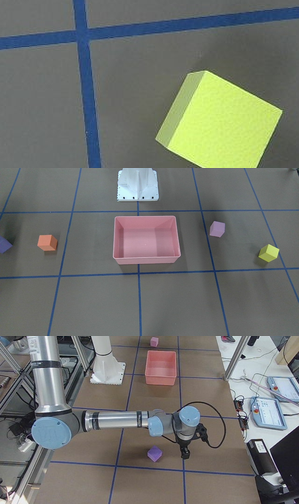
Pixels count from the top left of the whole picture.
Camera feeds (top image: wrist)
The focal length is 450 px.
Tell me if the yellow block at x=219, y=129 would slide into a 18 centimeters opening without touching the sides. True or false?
True.

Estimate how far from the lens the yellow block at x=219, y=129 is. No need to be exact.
31 centimeters.

